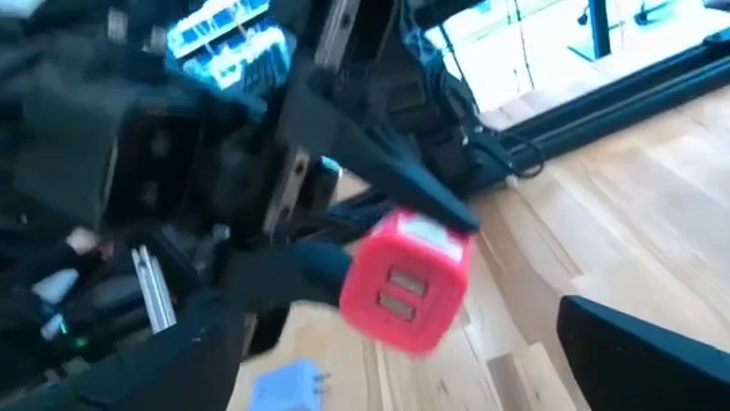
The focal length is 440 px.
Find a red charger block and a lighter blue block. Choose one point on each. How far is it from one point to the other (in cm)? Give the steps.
Red charger block: pixel (407, 280), depth ≈ 12.9 cm
Lighter blue block: pixel (284, 407), depth ≈ 35.3 cm
Offset in the image plane ≈ 14.7 cm
Depth offset = 35.3 - 12.9 = 22.4 cm
Straight-line distance = √(offset in the image plane² + depth offset²) = √(14.7² + 22.4²) = 26.8 cm
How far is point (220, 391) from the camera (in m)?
0.092
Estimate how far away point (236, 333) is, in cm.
10.1
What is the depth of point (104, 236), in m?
0.138
